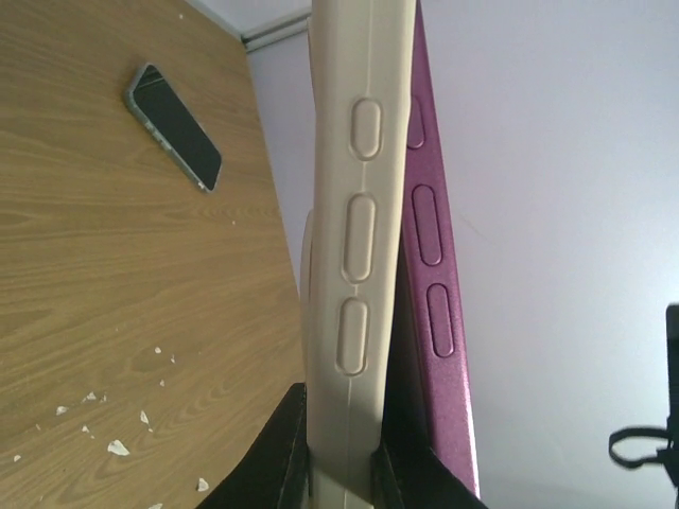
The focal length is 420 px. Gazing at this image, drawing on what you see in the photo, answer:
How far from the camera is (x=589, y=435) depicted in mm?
672

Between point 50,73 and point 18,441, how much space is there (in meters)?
0.287

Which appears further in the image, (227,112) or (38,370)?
(227,112)

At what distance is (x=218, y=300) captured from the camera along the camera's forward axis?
50.8 cm

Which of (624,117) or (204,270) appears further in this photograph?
(624,117)

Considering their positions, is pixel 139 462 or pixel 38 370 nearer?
pixel 38 370

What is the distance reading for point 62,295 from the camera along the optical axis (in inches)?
12.58

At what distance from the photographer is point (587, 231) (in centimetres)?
64.1

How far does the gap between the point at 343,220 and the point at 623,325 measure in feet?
2.428

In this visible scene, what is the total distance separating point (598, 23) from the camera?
0.605 metres

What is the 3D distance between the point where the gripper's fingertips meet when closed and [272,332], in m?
0.539

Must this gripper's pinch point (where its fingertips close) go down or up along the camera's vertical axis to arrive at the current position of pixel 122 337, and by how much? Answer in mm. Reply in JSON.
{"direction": "down", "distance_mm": 35}

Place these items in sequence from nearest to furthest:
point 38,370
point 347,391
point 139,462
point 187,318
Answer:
point 347,391 < point 38,370 < point 139,462 < point 187,318

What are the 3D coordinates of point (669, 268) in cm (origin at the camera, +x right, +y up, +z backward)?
(49.3, -1.5, -61.1)

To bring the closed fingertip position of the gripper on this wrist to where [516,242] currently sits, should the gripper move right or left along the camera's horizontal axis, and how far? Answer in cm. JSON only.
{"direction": "right", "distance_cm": 28.9}

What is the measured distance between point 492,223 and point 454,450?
2.182ft

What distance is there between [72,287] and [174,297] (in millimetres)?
116

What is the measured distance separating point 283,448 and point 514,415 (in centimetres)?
75.2

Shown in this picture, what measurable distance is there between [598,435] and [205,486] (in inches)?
24.08

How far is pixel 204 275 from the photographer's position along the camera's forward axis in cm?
49.2

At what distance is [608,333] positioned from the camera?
2.123 feet

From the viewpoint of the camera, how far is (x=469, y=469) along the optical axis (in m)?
0.069

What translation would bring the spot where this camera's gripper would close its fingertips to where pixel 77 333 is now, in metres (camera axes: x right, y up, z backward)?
(-0.206, -0.025, -0.231)

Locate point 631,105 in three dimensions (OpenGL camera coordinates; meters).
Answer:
(0.431, 0.225, -0.604)

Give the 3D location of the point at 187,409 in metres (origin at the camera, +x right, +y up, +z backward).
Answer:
(-0.154, -0.154, -0.423)

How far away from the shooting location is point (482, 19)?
651 mm

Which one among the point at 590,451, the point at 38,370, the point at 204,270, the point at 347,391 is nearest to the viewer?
the point at 347,391
